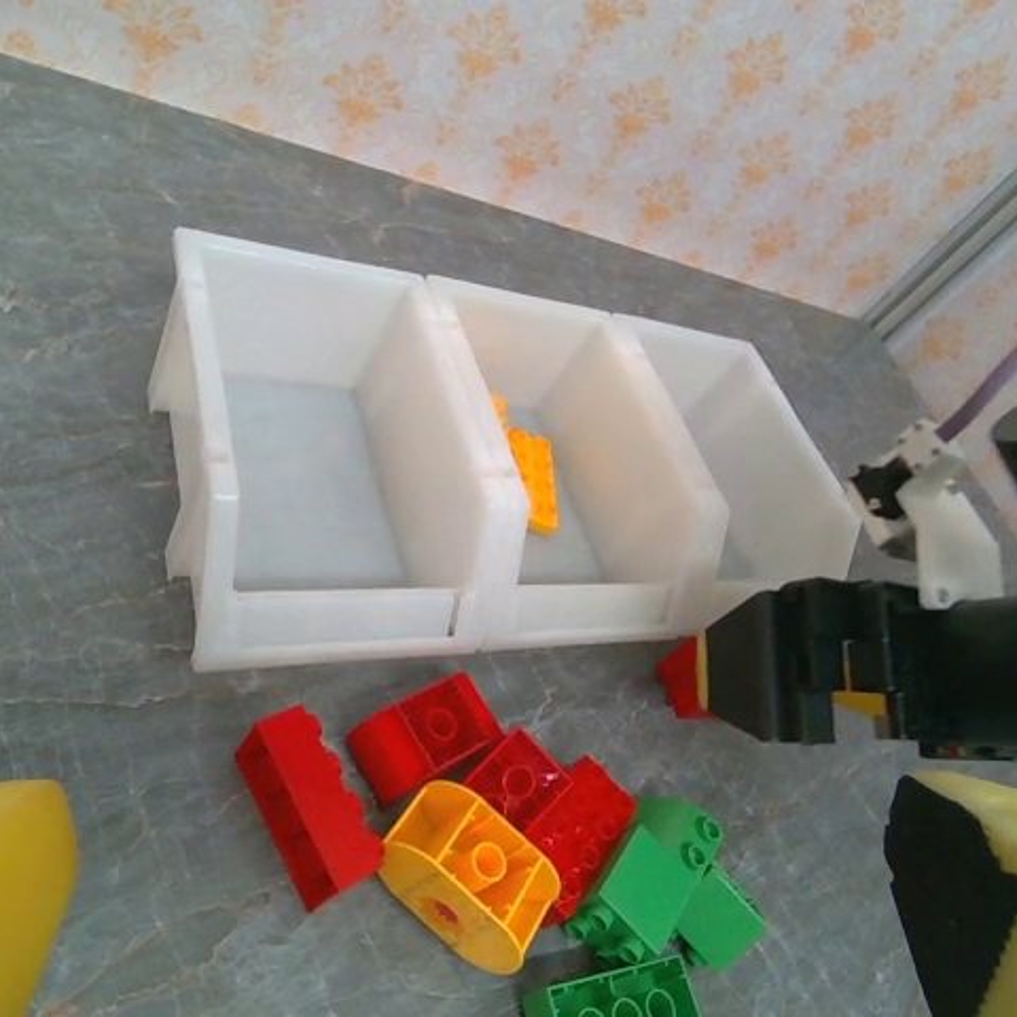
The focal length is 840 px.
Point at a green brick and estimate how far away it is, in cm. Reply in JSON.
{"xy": [721, 922], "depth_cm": 33.7}
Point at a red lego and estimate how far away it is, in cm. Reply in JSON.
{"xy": [331, 852], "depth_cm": 27.7}
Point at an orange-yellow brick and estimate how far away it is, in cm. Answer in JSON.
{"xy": [539, 460], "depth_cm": 47.2}
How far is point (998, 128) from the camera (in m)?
0.755
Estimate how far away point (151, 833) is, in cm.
28.4
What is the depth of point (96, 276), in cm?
42.3
